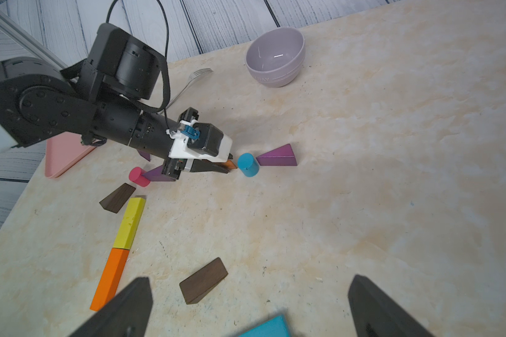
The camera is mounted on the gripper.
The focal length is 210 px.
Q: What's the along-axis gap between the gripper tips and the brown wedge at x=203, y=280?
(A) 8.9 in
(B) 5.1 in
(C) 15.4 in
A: B
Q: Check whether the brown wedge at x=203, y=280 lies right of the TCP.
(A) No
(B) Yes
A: A
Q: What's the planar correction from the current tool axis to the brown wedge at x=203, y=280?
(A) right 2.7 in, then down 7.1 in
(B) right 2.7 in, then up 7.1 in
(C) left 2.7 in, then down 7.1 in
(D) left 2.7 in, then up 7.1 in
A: C
